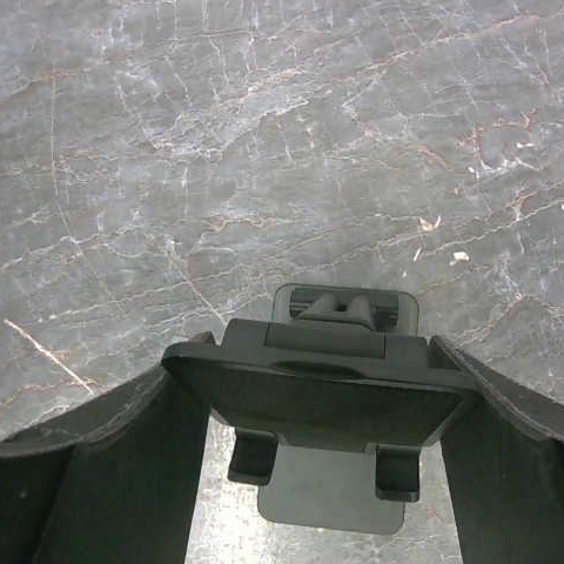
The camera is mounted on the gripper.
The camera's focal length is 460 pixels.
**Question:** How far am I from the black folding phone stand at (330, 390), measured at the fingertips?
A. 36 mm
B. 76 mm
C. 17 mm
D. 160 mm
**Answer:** A.

